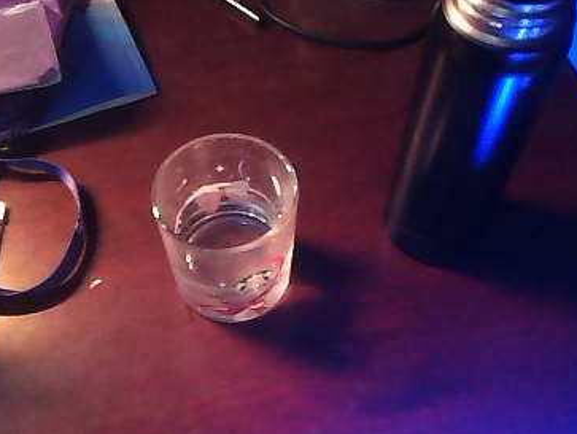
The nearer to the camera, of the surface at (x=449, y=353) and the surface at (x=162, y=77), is the surface at (x=449, y=353).
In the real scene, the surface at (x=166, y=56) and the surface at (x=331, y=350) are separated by 11 in, point to point.
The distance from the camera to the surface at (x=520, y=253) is 19 in.
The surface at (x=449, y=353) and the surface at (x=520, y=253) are 3 in apart.
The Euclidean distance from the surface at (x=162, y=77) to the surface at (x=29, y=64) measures 4 in.
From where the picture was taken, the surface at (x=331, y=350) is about 17 in away.
